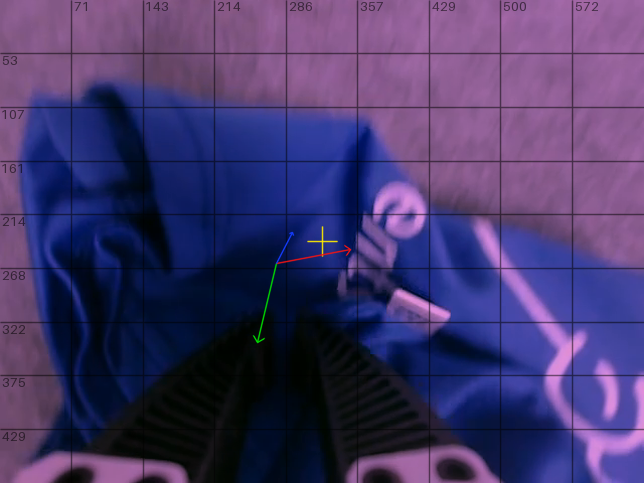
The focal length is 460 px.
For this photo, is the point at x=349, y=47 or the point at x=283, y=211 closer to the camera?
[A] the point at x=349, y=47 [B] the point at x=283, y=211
B
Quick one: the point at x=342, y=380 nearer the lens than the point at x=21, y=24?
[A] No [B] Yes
B
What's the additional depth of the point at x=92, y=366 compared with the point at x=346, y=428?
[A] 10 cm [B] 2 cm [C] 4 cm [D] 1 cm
C
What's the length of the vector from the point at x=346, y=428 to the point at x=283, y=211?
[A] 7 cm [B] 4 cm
A
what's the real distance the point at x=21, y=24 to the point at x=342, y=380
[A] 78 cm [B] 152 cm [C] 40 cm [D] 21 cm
D
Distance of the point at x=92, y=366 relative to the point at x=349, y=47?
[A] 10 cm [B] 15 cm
B
